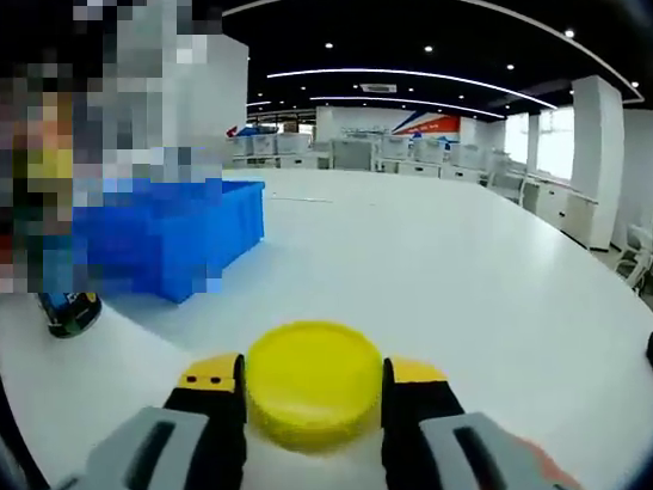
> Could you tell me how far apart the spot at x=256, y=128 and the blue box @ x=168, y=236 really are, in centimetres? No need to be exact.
The distance is about 286 centimetres.
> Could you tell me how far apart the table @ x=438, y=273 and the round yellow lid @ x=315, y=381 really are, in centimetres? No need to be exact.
The distance is about 19 centimetres.
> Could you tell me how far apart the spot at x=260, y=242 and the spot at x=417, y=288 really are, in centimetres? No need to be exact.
The distance is about 19 centimetres.
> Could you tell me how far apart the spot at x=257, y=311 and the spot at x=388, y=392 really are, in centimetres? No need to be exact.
The distance is about 13 centimetres.
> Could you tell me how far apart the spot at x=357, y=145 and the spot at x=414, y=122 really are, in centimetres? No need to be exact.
The distance is about 407 centimetres.
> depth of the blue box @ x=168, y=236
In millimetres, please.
Roughly 155 millimetres from the viewpoint.
